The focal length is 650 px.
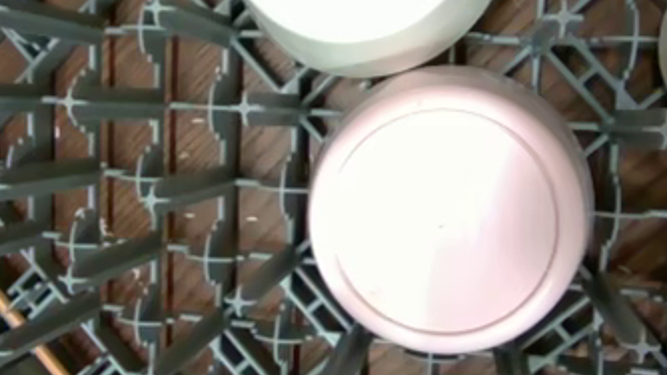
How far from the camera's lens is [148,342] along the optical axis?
13.68 inches

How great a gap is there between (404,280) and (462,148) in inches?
2.05

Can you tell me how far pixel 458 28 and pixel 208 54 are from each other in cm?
13.9

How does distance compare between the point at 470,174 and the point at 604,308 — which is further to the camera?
the point at 604,308

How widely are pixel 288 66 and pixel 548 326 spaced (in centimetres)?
17.7

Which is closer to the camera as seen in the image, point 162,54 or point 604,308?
point 604,308

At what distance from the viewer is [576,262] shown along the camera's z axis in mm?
229

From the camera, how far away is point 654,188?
1.004 ft

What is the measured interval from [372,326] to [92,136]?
19.1cm

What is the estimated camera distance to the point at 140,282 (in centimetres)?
35.4

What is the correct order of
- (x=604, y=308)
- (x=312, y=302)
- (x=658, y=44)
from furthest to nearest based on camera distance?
(x=312, y=302)
(x=658, y=44)
(x=604, y=308)

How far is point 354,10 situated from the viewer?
0.23 metres

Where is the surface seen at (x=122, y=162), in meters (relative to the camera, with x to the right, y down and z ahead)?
(-0.115, -0.014, 0.352)

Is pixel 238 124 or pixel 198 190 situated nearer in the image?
pixel 198 190

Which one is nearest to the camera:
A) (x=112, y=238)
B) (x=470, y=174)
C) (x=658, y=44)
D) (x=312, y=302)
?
(x=470, y=174)

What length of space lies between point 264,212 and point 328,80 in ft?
0.25

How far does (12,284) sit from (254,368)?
0.15 m

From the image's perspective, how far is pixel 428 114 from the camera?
22.9 centimetres

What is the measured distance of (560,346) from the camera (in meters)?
0.31

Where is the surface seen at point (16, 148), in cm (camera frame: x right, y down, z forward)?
(-17.6, -2.2, 35.4)

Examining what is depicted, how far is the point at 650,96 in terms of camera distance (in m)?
0.29

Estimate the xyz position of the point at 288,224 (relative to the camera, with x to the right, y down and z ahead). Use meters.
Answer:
(-0.023, 0.019, 0.328)

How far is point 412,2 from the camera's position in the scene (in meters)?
0.23
